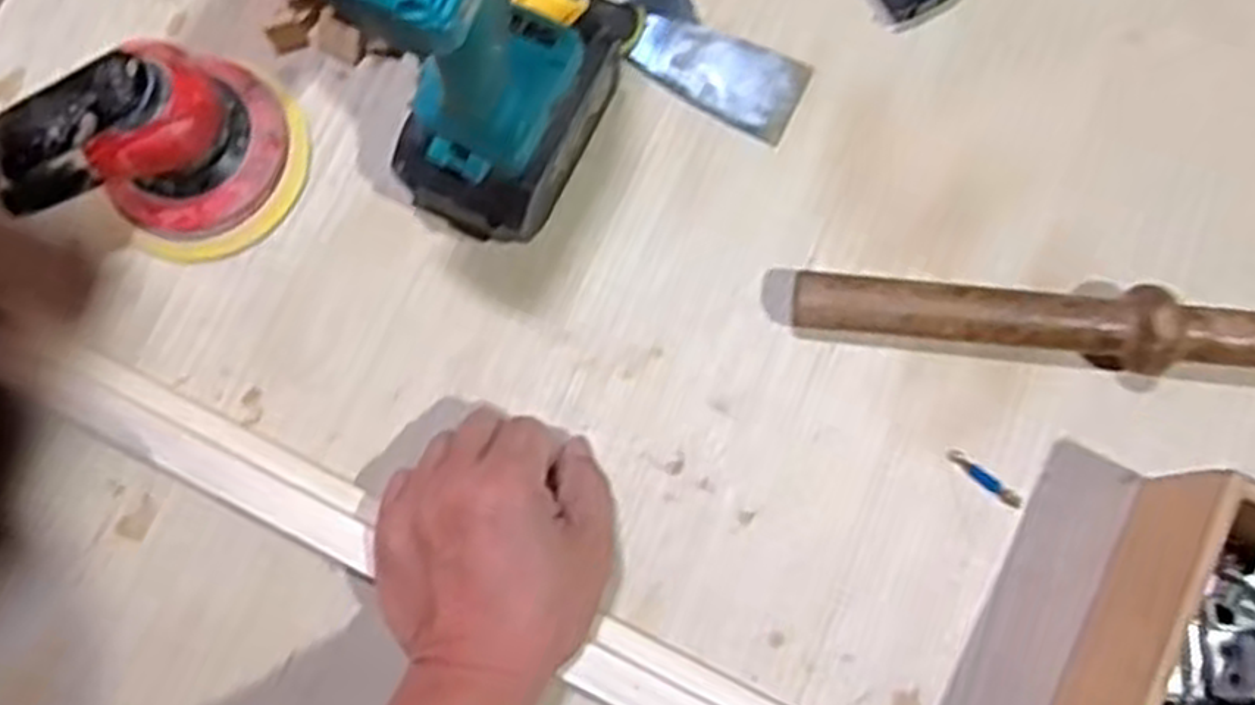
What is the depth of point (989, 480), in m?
0.525
